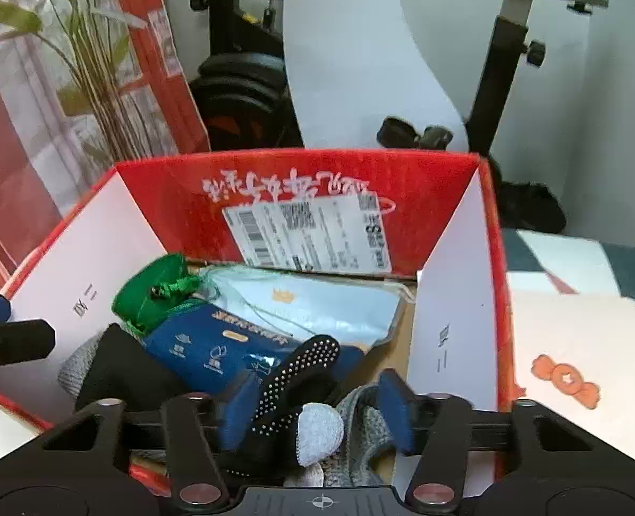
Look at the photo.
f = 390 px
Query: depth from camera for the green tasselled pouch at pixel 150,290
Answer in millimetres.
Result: It's 302 millimetres away.
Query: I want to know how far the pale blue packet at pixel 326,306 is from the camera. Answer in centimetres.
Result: 29.9 centimetres or so.
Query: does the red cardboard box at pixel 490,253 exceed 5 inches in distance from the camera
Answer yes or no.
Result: yes
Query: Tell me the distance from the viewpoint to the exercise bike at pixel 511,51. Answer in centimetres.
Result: It's roughly 61.2 centimetres from the lens.
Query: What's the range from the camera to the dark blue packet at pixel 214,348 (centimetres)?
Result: That's 24.4 centimetres.
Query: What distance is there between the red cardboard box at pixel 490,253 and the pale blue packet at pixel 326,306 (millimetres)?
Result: ~144 millimetres
